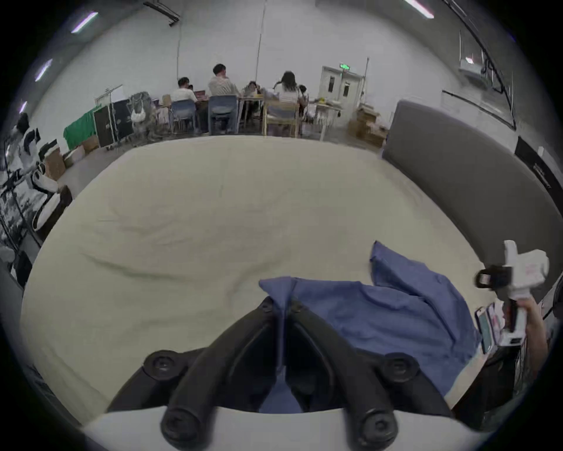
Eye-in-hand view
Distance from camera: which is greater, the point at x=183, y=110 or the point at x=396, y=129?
The point at x=183, y=110.

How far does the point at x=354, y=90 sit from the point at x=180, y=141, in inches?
250.0 inches.

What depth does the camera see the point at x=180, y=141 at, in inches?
35.7 inches.

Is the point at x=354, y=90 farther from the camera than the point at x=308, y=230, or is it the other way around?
The point at x=354, y=90.

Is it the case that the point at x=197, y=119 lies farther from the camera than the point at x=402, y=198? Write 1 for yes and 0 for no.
1

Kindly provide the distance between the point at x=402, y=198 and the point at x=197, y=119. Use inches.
135.2 inches.

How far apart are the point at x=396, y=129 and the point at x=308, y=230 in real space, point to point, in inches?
46.4 inches.

